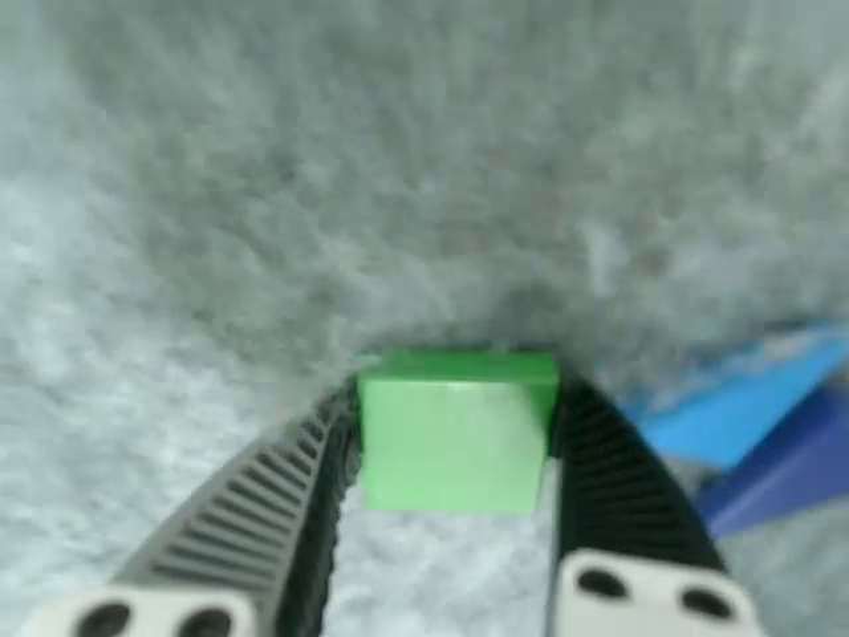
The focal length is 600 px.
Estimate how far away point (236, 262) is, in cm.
9.2
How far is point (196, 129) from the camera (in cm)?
8.1
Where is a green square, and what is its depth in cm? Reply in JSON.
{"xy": [455, 421], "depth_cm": 10.5}
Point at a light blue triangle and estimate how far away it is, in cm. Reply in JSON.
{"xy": [714, 427], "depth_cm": 11.3}
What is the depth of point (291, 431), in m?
0.103
